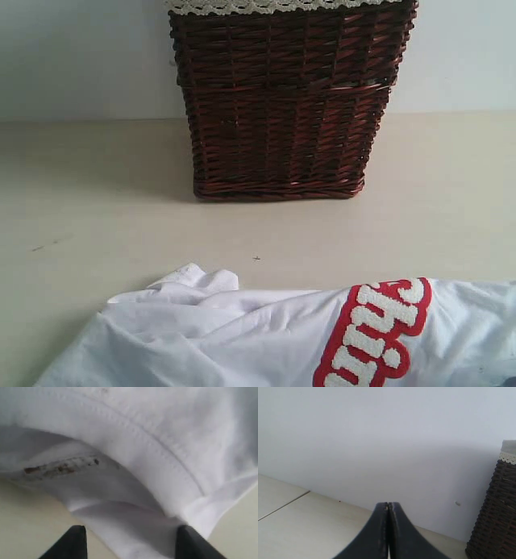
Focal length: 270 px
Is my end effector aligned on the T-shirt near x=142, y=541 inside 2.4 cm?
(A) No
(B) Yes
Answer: (B) Yes
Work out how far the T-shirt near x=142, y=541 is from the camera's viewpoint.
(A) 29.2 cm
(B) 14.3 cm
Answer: (B) 14.3 cm
